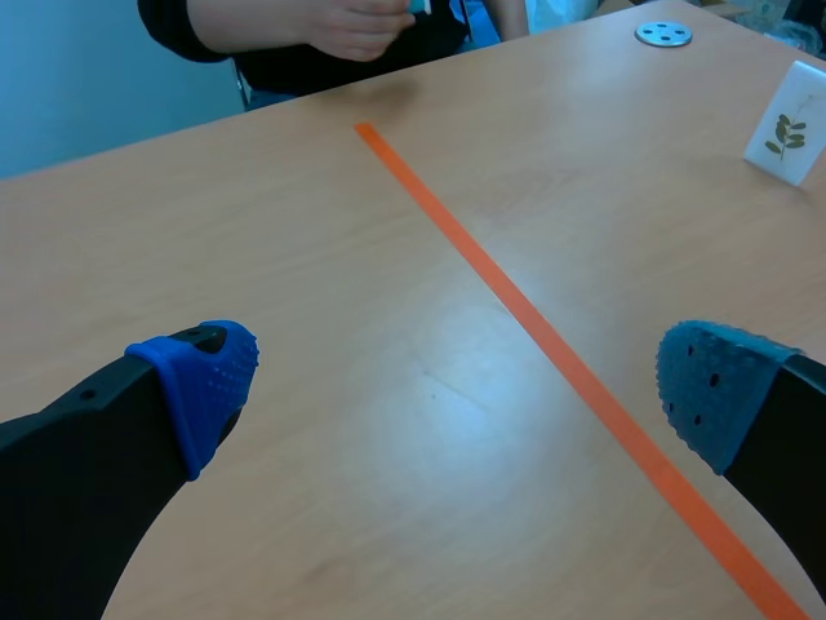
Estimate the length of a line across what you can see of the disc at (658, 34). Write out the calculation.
Real size ≈ 7.7 cm
Edge pixels: (635, 34), (691, 34)
Size in the image = 691 - 635 = 56 px
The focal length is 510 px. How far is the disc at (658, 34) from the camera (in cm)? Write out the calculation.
Depth = focal length × real size / size in the image = 510 × 7.7 / 56 = 70.1 cm
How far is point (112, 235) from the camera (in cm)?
47.1
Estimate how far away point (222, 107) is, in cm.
102.6
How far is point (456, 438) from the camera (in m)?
0.339
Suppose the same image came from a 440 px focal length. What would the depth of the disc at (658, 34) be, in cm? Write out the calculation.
Depth = focal length × real size / size in the image = 440 × 7.7 / 56 = 60.5 cm
